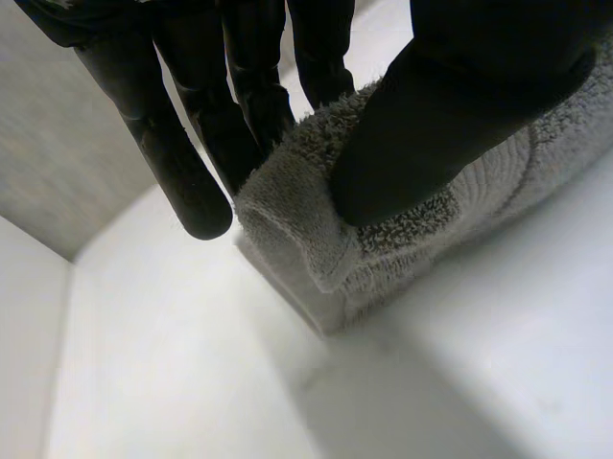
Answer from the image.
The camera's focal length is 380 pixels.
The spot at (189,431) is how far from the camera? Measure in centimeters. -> 27.5
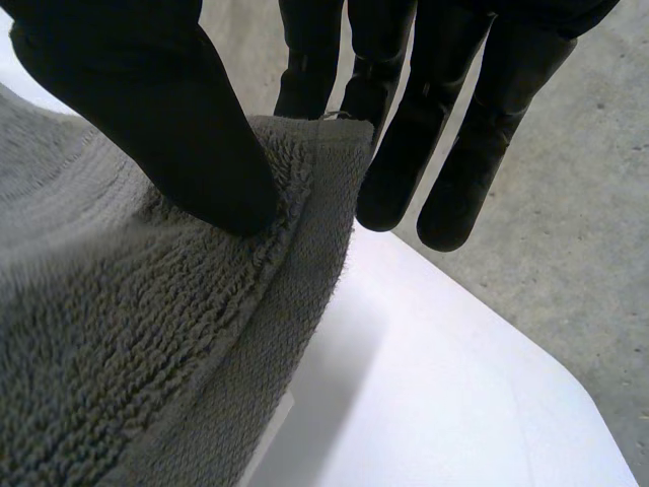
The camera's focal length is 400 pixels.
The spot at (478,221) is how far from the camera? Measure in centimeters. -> 48.3
